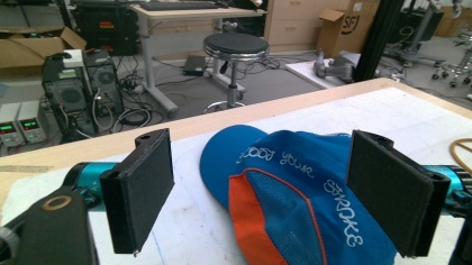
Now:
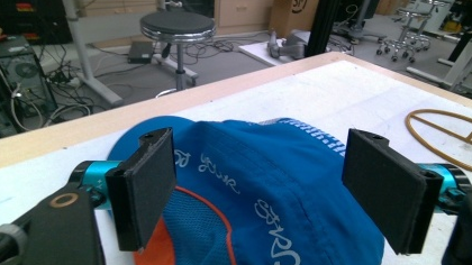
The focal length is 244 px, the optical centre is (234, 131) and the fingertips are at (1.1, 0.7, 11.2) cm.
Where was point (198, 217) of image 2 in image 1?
[282, 191]
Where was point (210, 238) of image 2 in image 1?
[292, 203]
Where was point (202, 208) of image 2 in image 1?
[284, 186]
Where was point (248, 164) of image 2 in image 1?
[322, 158]
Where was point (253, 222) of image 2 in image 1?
[323, 194]
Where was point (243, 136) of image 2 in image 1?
[317, 141]
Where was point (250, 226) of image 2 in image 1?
[321, 195]
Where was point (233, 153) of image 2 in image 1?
[310, 151]
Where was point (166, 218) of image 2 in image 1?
[258, 193]
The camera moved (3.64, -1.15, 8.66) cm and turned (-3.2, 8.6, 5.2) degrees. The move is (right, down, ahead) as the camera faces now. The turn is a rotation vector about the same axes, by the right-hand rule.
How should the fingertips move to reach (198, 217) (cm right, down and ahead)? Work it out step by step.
Same point in image 1: (282, 191)
Lens distortion: small
With the camera's turn undone = (282, 191) rotated by (3.2, -8.6, -5.2) degrees = (249, 173)
Disparity in x = 249 − 198 = 51 px
Pixels from centre = 249 − 234 = 15 px
Depth = (focal length × move right − pixels from centre × move ahead) ÷ disparity = (244 × 3.64 − 15 × 8.66) ÷ 51 = (888.16 − 129.9) ÷ 51 = 758.26 ÷ 51 = 14.9 cm
Right of the camera = (x − centre x) × depth ÷ focal length = (198 − 234) × 14.9 ÷ 244 = -2.2 cm
Down from the camera = (y − centre y) × depth ÷ focal length = (217 − 131) × 14.9 ÷ 244 = 5.3 cm
Offset = (right, down, depth) − fingertips = (-2.2, 5.3, 14.9) − (1.1, 0.7, 11.2) = (-3.3, 4.6, 3.7) cm
Between the fingers? no
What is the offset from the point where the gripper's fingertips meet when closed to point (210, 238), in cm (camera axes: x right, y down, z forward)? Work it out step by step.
Same point in image 1: (292, 203)
Lens distortion: small
With the camera's turn undone = (292, 203) rotated by (3.2, -8.6, -5.2) degrees = (259, 183)
Disparity in y = 183 − 238 = -55 px
Pixels from centre = 183 − 131 = 52 px
Depth = (focal length × move down − pixels from centre × move ahead) ÷ disparity = (244 × (-1.15) − 52 × 8.66) ÷ (-55) = (-280.6 − 450.32) ÷ (-55) = -730.92 ÷ (-55) = 13.3 cm
Right of the camera = (x − centre x) × depth ÷ focal length = (210 − 234) × 13.3 ÷ 244 = -1.3 cm
Down from the camera = (y − centre y) × depth ÷ focal length = (238 − 131) × 13.3 ÷ 244 = 5.8 cm
Offset = (right, down, depth) − fingertips = (-1.3, 5.8, 13.3) − (1.1, 0.7, 11.2) = (-2.4, 5.1, 2.1) cm
Between the fingers? no
